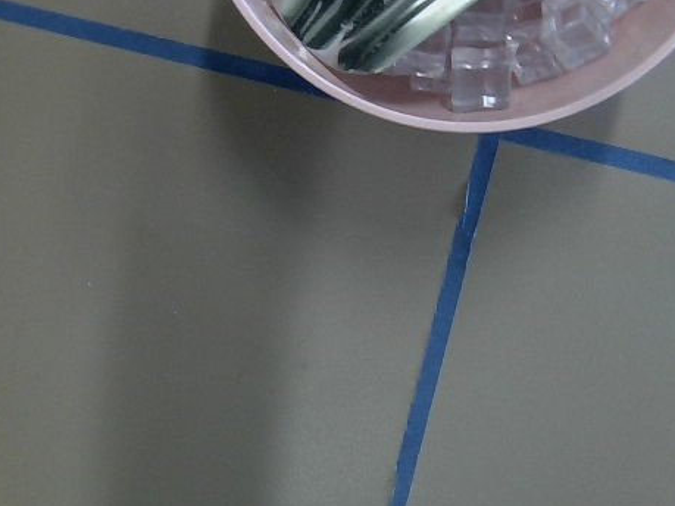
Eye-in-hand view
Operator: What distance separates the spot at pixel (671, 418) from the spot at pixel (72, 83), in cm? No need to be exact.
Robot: Somewhere around 35 cm.
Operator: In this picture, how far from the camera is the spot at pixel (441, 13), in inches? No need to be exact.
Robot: 10 in from the camera.
